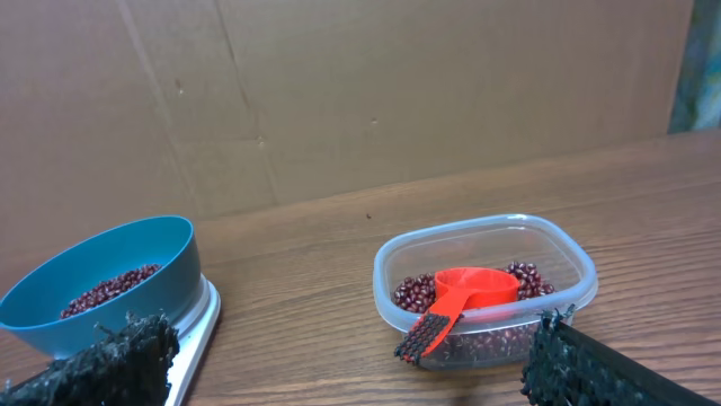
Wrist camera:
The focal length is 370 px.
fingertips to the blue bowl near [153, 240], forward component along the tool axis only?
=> Around 0.292m
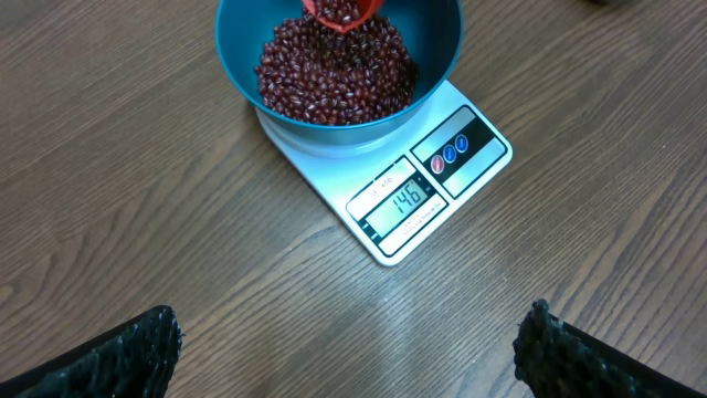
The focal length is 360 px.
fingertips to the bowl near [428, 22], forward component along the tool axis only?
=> Around 0.244m
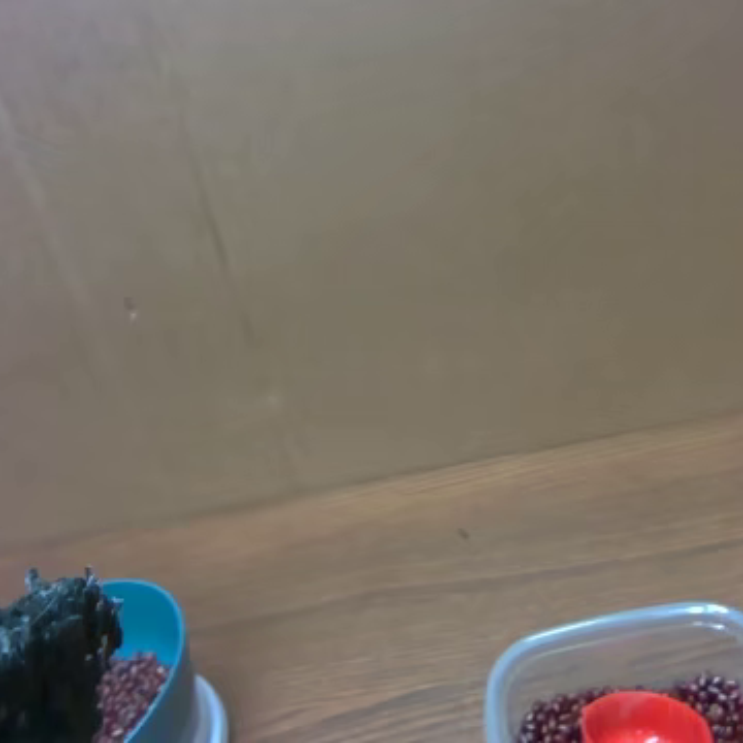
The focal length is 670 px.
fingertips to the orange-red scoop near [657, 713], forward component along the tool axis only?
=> Around 0.181m
